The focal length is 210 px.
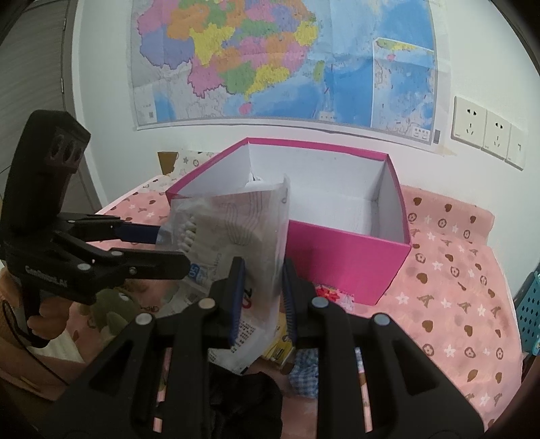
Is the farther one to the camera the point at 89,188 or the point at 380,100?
the point at 89,188

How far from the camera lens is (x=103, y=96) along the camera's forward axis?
0.675m

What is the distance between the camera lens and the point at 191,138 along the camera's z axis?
55.7cm

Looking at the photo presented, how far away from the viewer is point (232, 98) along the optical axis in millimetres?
435

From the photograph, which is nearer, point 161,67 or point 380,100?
point 380,100

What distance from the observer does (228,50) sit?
370 mm

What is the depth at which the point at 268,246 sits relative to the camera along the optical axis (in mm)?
117

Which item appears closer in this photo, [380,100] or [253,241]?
[253,241]

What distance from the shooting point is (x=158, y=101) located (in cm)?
54.0

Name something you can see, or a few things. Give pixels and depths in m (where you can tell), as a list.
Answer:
- pink patterned sheet (455,287)
- checked blue fabric (305,371): 0.142 m
- pink box (351,256): 0.182 m

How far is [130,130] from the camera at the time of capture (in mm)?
684

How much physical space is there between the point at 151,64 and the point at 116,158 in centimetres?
56.4

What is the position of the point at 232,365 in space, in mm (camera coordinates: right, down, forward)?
(-26, 134, 143)

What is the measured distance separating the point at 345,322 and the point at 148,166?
2.787 feet

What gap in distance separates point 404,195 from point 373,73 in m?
0.244

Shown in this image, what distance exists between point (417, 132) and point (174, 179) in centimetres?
60.3

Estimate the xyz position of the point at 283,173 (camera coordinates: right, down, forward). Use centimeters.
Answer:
(4.7, -8.2, 43.6)

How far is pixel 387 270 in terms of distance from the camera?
6.73 inches
